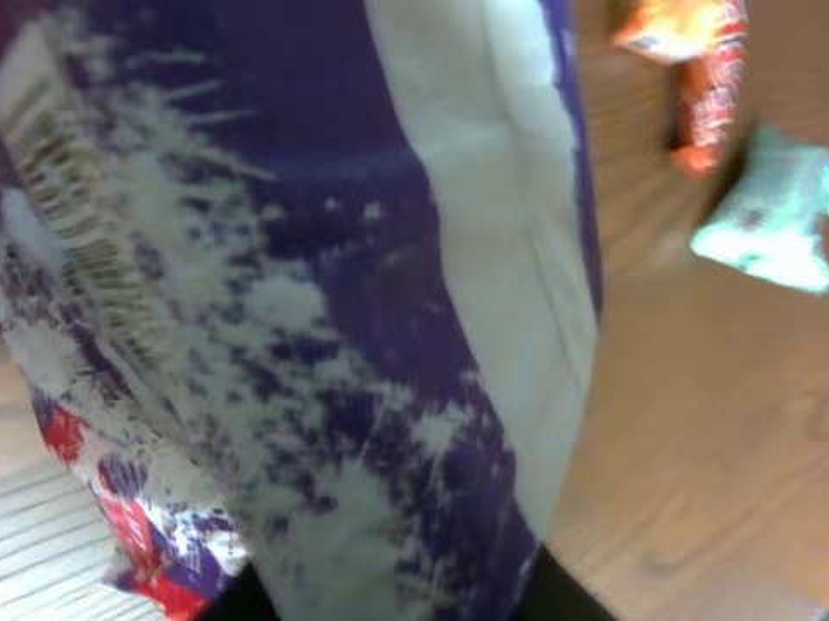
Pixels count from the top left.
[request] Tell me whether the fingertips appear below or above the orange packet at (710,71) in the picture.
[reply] below
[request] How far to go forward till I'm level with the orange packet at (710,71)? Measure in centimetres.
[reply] 28.0
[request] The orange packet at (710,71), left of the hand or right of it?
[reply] right
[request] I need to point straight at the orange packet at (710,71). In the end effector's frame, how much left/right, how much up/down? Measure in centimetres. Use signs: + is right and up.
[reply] 18.5, 6.2
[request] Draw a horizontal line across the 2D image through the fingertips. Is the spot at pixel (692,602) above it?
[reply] no
